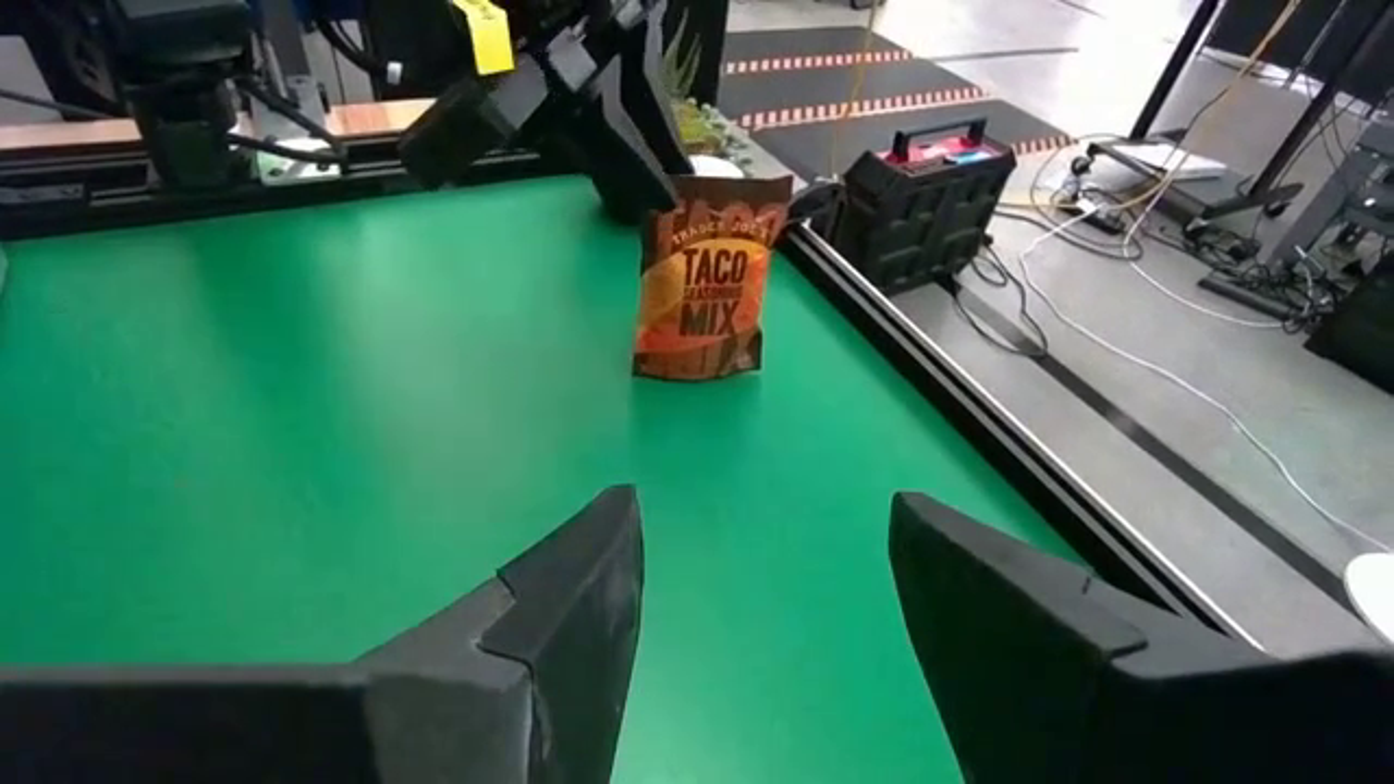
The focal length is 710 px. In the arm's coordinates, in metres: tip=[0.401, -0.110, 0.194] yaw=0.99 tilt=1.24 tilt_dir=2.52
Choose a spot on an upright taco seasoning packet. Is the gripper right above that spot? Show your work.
Upright taco seasoning packet: at (706, 282)
Spot straight below the gripper: below the picture
Error right in the picture ≈ 0.003 m
Error up in the picture ≈ 0.254 m
Picture right, in the arm's axes = (cos(yaw), sin(yaw)) = (cos(0.99), sin(0.99)) = (0.549, 0.836)
Picture up, in the arm's axes = (-sin(yaw), cos(yaw)) = (-0.836, 0.549)
Move = error right × picture right + error up × picture up = 0.003 × (0.549, 0.836) + 0.254 × (-0.836, 0.549) = (-0.211, 0.142) m
Goal = tip + move = (0.401, -0.110) + (-0.211, 0.142) = (0.190, 0.032) m
Length of the move = √((-0.211)² + 0.142²) = 0.254 m
Lined up (within 0.02 m)? 0.254 ≥ 0.02, so no
